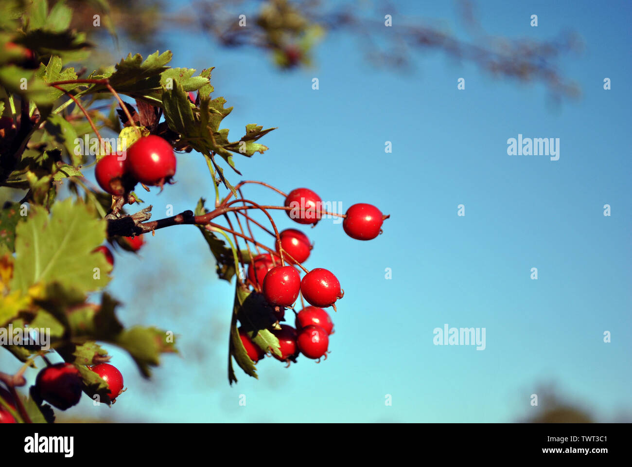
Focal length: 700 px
How wide should I open the fingers to get around the ripe red fruit at pixel x=151, y=161? (Unit: centimeters)
1.0 centimetres
Please tell me the depth of the green leaf at pixel x=61, y=248 as seen from the camera.
A: 22.0 centimetres B: 56.4 centimetres C: 35.2 centimetres D: 13.7 centimetres
D: 13.7 centimetres
Please report the distance between the lens and the ripe red fruit at pixel x=151, y=161.
A: 141.2 centimetres B: 31.2 centimetres C: 66.4 centimetres D: 14.7 centimetres
D: 14.7 centimetres
